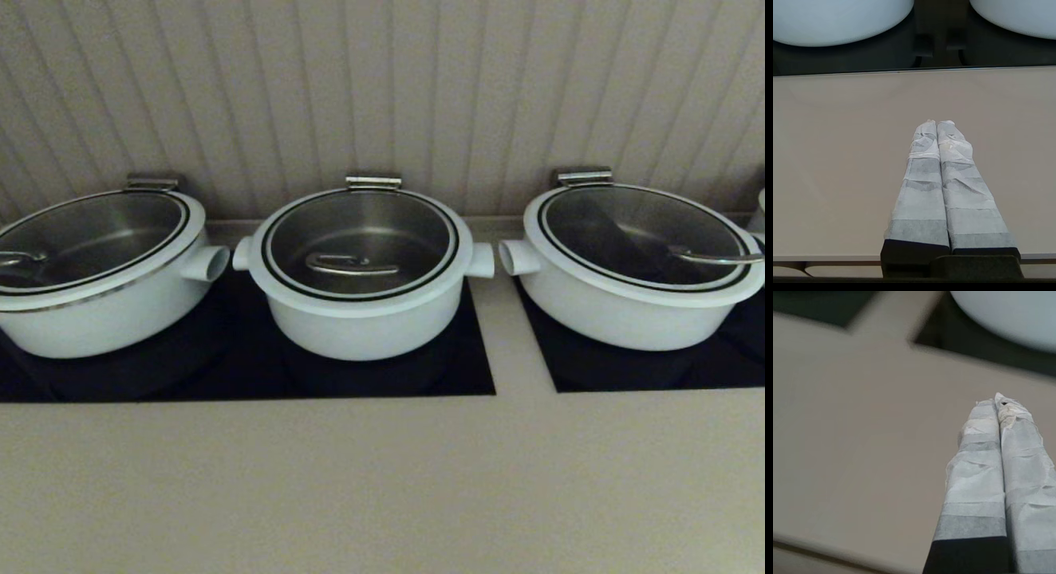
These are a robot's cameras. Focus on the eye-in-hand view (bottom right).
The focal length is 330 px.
Can you tell me whether the spot at <829, 475> or the spot at <908, 355> is closer to the camera? Tell me briefly.
The spot at <829, 475>, it seems.

The spot at <887, 305> closer than 0.4 meters to the lens? Reply YES or NO.
NO.

Give me the range from the camera to the spot at <878, 439>. [m] A rough figure will do. Tell me briefly.
The depth is 0.33 meters.

the depth at the spot at <972, 331> in m? A rough figure will do. Tell me briefly.
Around 0.44 meters.

Between the spot at <972, 331> and the spot at <829, 475>, what's the distance in m? A rough figure will do. Tell me briefly.
approx 0.27 meters

Check: the spot at <913, 312> nearer than 0.7 meters to camera? Reply YES or NO.
YES.

